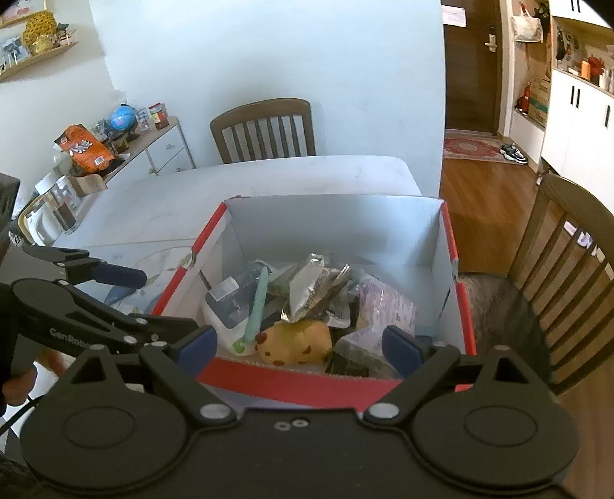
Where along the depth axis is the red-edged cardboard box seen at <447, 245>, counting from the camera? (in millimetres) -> Roughly 259 millimetres.
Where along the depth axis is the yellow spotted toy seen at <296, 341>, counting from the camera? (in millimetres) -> Roughly 272 millimetres.
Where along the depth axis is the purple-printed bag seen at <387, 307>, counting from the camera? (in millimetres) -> Roughly 255 millimetres.
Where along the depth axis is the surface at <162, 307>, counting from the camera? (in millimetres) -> Roughly 255 millimetres.
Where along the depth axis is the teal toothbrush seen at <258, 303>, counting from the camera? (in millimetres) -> Roughly 308 millimetres.
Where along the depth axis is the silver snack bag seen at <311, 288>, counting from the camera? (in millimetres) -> Roughly 286 millimetres.
